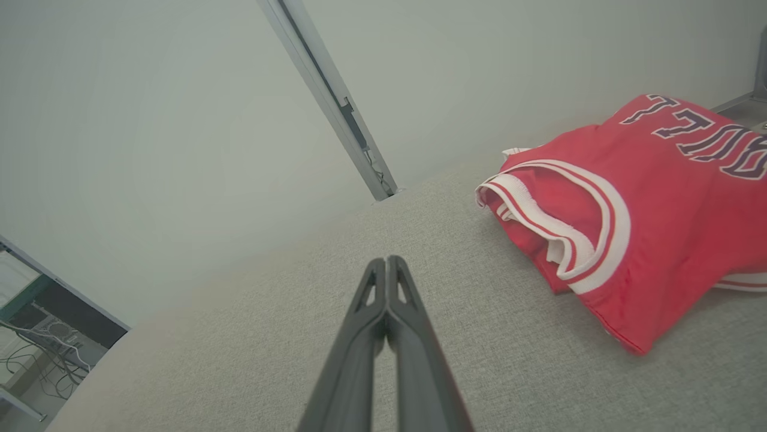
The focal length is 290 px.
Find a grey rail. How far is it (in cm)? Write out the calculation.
Position in the image: (329, 96)
Edges: (316, 102), (345, 85)
Size in the image = sqrt((345 - 316)^2 + (102 - 85)^2) = 34 px
Physical size: about 7.8 cm
Distance = focal length * physical size / size in the image = 290 * 7.8 / 34 = 66.5 cm
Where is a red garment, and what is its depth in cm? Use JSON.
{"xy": [647, 198], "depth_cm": 19.0}
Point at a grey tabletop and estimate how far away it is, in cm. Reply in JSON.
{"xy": [495, 344], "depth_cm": 21.6}
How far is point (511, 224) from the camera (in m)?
0.252
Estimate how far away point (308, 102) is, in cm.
68.9
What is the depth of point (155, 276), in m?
0.904
